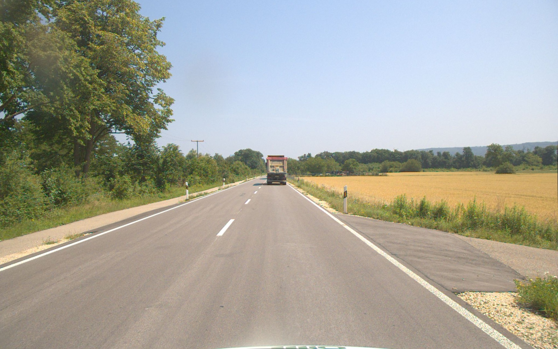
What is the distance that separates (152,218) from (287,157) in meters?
42.4

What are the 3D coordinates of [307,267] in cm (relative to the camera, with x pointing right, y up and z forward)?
(39, -147, 757)

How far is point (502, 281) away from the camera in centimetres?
743

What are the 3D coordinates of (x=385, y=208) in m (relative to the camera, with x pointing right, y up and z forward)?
(3.96, -1.38, 18.26)

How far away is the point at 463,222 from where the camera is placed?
14733 mm

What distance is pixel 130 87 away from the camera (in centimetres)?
3444

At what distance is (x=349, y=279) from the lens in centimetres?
680

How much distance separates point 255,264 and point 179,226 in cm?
648

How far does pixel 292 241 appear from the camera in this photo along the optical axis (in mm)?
10571

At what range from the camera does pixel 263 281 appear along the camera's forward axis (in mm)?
6717

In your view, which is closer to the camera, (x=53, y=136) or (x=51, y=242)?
(x=51, y=242)

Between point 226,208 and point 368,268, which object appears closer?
point 368,268

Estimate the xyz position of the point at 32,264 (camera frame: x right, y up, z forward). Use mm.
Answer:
(-4481, -1578, 8387)

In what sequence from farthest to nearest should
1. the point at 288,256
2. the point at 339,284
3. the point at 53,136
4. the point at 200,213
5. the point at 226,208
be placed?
1. the point at 53,136
2. the point at 226,208
3. the point at 200,213
4. the point at 288,256
5. the point at 339,284

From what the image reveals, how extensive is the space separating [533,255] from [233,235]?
712cm

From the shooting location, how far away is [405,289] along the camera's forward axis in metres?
6.22

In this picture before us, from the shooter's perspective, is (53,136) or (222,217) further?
(53,136)

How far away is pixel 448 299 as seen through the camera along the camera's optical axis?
5.77m

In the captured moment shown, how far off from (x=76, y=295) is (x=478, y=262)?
737cm

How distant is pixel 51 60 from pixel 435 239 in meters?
18.7

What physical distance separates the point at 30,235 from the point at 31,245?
3.01m

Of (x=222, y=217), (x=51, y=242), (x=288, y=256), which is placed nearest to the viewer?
(x=288, y=256)

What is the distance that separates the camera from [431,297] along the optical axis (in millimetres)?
5887
